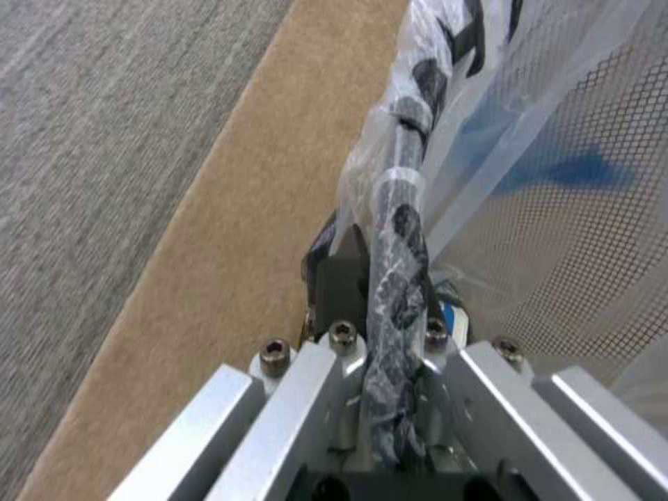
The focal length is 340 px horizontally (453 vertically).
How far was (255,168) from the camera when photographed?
0.456m

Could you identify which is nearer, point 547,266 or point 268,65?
point 547,266

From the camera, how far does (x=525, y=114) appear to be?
0.189 m

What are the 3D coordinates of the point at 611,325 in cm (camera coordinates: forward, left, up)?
(19.0, -15.6, -3.0)

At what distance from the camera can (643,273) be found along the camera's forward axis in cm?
17.6

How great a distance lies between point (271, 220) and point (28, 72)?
1.143 ft

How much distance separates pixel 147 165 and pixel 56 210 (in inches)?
4.16

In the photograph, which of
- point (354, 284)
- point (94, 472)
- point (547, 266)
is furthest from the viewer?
point (94, 472)

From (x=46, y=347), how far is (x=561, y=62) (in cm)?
48.0

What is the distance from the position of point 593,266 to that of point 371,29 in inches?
19.27

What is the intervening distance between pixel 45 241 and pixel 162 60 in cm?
23.7

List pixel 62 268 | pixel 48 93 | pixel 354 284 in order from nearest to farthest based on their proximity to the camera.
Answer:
1. pixel 354 284
2. pixel 62 268
3. pixel 48 93

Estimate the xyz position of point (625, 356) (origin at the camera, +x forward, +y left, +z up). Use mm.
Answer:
(187, -161, -43)

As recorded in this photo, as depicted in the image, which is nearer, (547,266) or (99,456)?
(547,266)

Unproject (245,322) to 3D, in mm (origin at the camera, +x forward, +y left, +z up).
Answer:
(397, 103, -60)

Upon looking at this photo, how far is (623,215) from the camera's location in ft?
0.593

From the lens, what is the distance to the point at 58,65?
44.7 centimetres

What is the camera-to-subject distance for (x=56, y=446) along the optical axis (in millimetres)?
325

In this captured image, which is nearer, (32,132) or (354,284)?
(354,284)

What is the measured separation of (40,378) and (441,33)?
43.5cm

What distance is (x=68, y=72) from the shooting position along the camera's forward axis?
0.448 m

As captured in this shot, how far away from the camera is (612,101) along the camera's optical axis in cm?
17.1

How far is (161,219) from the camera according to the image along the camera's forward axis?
41.8cm
